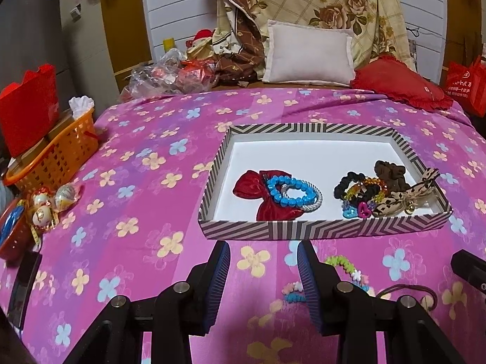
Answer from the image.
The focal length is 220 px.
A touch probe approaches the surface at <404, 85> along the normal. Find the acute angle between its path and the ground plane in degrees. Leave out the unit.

61

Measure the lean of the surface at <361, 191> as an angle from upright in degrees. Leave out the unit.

87

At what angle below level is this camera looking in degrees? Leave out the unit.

40

